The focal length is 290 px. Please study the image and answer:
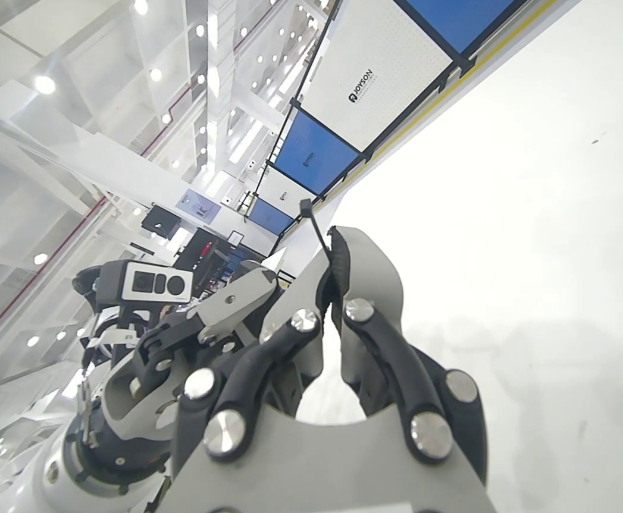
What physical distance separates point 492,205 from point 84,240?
20.703ft

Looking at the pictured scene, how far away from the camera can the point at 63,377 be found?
17.521 feet

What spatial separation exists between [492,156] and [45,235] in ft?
20.896

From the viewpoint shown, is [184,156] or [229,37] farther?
[184,156]

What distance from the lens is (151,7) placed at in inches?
161.11

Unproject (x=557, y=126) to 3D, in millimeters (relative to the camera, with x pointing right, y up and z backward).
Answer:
(202, 107, -196)

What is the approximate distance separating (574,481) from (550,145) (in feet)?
0.719

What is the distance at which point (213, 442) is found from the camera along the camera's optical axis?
0.187 feet

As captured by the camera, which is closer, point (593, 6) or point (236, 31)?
point (593, 6)

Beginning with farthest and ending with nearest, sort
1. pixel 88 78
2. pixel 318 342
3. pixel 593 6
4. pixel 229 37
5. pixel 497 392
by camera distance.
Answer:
pixel 229 37, pixel 88 78, pixel 593 6, pixel 497 392, pixel 318 342

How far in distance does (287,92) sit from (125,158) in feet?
11.346

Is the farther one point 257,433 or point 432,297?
point 432,297

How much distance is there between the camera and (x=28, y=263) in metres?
4.743

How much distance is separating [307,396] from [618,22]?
47.1 centimetres

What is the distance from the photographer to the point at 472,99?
34.4 centimetres

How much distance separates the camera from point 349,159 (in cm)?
300.4

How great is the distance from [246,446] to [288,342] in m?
0.027

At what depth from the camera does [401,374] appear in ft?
0.220

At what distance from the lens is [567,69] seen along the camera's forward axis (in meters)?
0.214

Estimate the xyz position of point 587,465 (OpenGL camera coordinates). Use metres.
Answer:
(0.115, -0.088, -0.102)

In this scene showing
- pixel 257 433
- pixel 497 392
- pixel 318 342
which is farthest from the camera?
pixel 497 392

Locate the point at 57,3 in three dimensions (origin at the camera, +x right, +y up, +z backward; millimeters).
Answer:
(-3085, 3101, -3460)

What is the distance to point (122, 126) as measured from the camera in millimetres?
4769
